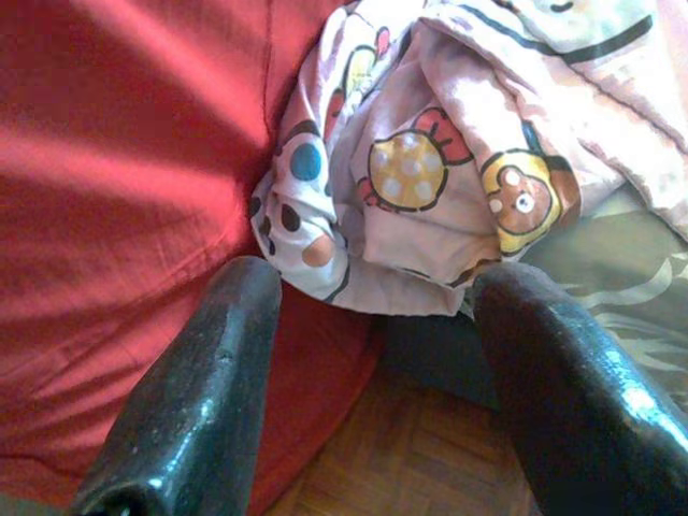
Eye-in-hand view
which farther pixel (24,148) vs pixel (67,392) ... pixel (67,392)
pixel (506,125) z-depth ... 32.2cm
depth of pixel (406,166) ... 34.1cm
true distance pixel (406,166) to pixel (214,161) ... 14.8cm
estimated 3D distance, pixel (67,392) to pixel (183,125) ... 17.1cm
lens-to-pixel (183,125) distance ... 22.5cm
